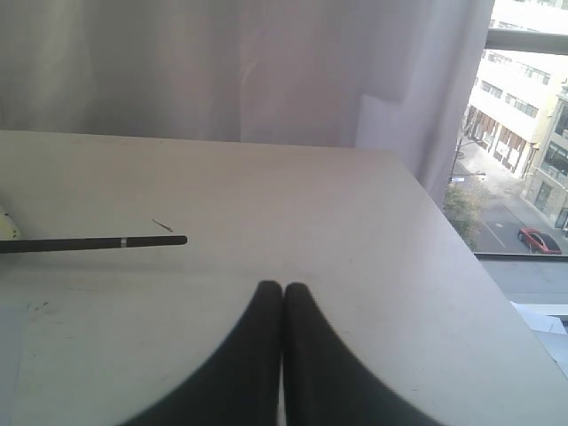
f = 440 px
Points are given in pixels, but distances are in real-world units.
The distance separating the point at [400, 76] and the point at [205, 14] is roughly 0.320 m.
The distance separating the point at [485, 196] and the point at [476, 406] is roughly 1.711 m.
The distance separating the point at [272, 237] and the point at [358, 116] is roughly 0.342 m.
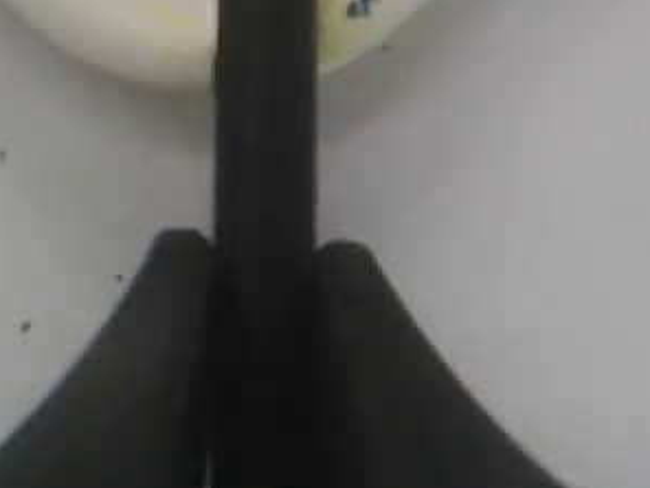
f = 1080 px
The distance separating the point at [238, 256] and the point at [297, 366] is roughly 0.012 m.
The distance separating the point at [62, 462] and the point at [356, 187] is roughly 0.063 m.
The distance separating the point at [255, 262] and the point at [565, 7] is roughly 0.058 m.
